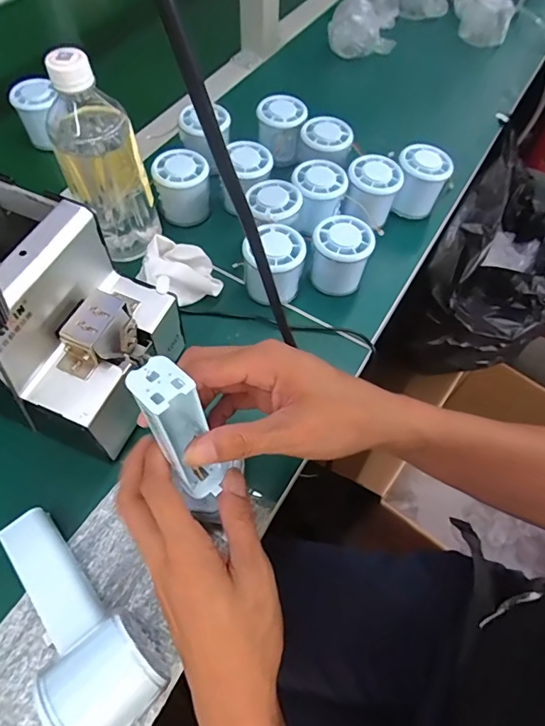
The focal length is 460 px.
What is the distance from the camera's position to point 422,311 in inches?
27.45

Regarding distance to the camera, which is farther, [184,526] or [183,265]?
[183,265]

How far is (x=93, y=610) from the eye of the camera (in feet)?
0.97

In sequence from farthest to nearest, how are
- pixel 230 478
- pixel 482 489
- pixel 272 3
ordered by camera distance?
pixel 272 3 > pixel 482 489 > pixel 230 478

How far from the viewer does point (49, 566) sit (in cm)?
31.0

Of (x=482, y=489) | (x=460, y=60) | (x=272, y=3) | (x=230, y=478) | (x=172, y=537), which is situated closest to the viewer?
(x=172, y=537)

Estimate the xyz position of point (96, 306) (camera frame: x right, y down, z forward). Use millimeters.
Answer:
(-124, -40, 324)

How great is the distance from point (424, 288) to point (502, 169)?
0.580 feet

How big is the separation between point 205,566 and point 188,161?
0.39 meters

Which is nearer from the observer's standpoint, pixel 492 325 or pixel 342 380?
pixel 342 380

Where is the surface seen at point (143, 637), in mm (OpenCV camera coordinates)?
(-87, 185, 312)

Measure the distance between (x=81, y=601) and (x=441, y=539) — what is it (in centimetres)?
58.1

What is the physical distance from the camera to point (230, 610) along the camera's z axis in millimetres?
259

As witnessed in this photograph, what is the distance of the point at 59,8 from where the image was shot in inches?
33.43

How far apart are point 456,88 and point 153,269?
742mm

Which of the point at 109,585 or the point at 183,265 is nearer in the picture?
the point at 109,585

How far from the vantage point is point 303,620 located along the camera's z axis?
0.43 meters

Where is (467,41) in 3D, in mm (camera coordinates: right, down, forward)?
(306, -505, 726)

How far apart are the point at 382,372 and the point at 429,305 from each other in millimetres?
225

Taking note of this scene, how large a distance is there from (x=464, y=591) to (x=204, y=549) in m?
0.31

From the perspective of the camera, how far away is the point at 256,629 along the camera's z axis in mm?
261

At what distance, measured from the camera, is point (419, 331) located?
29.19 inches

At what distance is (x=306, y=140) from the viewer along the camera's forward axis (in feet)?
1.65
